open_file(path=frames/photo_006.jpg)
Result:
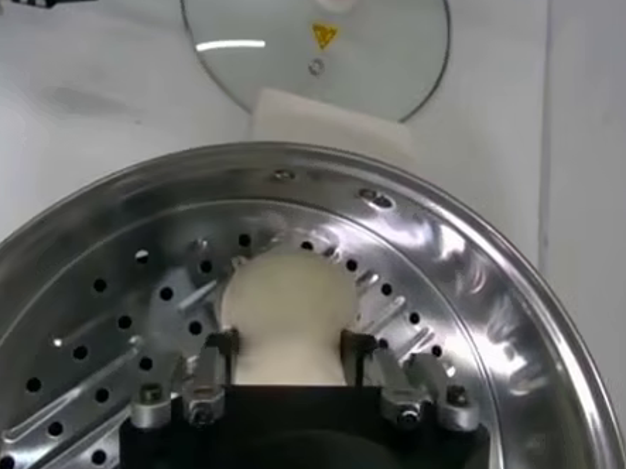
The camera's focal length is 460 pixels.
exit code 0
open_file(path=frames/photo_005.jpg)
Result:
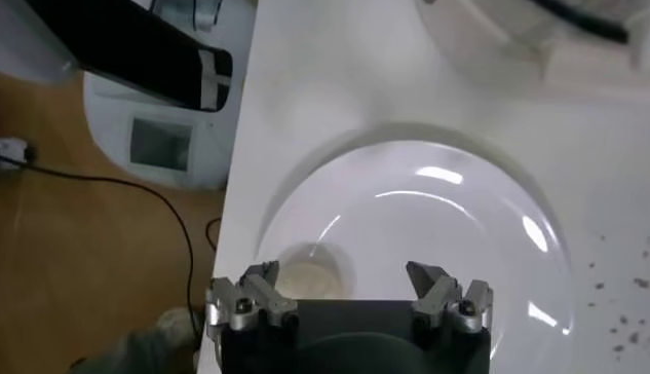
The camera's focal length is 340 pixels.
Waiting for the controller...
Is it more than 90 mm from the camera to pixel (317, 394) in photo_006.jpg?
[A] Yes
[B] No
A
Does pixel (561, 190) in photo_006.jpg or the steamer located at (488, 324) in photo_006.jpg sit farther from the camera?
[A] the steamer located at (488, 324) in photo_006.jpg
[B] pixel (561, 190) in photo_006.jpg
B
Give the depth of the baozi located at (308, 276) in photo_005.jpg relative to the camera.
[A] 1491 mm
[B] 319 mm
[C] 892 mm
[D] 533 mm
B
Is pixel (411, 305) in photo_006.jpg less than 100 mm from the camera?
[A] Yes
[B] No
B
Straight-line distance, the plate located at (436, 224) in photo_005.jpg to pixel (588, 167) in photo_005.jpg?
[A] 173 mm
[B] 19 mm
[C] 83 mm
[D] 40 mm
A
